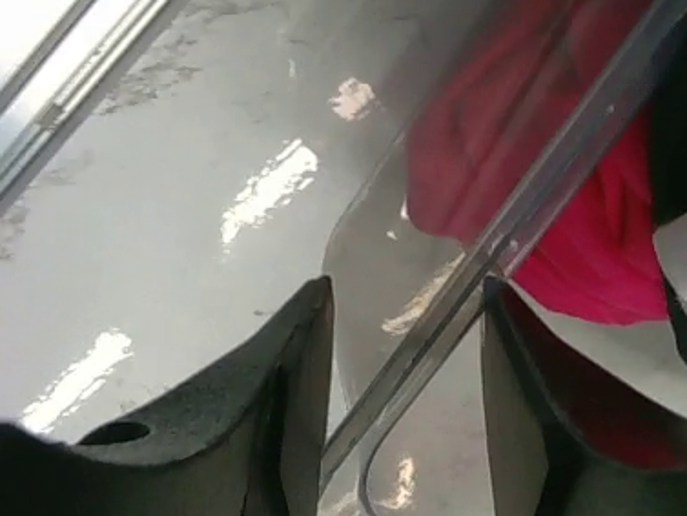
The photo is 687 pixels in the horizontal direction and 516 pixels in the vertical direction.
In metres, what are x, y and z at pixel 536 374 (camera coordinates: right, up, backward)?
(0.025, -0.015, -0.092)

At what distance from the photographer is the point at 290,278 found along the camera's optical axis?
26.7 centimetres

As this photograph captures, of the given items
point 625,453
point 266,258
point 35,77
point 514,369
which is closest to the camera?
point 625,453

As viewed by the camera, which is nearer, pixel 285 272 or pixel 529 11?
pixel 529 11

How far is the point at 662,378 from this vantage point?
34.2 cm

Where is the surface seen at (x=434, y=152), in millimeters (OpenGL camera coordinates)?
(30, 35, -233)

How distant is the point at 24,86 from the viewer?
20.8 cm

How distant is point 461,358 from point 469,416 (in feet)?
0.132

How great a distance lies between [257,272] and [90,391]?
0.273 feet

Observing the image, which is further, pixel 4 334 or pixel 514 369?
pixel 4 334

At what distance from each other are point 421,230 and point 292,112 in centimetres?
6.0

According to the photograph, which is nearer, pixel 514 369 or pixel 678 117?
pixel 514 369

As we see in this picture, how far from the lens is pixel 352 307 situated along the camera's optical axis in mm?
267

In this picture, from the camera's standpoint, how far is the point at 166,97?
0.217m

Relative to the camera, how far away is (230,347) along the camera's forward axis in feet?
0.933

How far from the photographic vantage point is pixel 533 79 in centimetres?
21.3

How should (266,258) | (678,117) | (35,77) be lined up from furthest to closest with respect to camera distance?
1. (266,258)
2. (35,77)
3. (678,117)

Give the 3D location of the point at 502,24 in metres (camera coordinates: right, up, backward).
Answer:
(0.049, 0.073, -0.214)

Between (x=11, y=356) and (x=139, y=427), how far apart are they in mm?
216

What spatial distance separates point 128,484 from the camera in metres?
0.046

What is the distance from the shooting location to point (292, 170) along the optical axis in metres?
0.239

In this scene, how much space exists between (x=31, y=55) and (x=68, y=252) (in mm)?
69

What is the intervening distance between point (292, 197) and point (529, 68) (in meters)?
0.090
